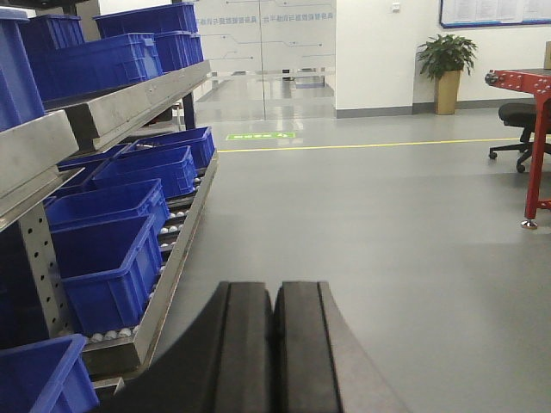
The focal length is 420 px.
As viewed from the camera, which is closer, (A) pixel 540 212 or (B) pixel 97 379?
(B) pixel 97 379

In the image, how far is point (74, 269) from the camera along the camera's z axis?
4.469 feet

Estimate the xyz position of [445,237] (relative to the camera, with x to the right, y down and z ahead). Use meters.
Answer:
(0.924, 0.265, 2.206)

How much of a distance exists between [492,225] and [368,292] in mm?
982

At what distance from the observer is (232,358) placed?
86 millimetres

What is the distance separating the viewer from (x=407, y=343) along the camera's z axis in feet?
4.874

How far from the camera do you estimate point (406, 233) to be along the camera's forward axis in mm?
2272

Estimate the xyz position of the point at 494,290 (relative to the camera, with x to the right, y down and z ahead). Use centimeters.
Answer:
(93.5, 42.7, 175.3)

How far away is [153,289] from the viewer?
121.9 cm

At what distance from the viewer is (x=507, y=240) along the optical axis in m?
2.140

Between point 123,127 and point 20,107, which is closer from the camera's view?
point 20,107

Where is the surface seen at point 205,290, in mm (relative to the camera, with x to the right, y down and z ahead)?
(-270, 453, 1848)

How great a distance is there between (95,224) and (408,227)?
166.6cm

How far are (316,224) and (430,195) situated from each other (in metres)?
0.862

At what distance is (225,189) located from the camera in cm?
309.5

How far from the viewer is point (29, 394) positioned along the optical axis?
79.3 cm

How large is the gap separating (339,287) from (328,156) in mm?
2104

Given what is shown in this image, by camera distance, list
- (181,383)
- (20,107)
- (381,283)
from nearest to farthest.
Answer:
(181,383), (20,107), (381,283)

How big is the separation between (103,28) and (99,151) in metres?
1.572

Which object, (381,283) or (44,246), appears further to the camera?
(381,283)

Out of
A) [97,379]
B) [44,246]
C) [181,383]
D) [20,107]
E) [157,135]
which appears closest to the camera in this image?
[181,383]

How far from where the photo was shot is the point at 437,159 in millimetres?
3497

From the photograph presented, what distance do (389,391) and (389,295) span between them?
179.8 centimetres
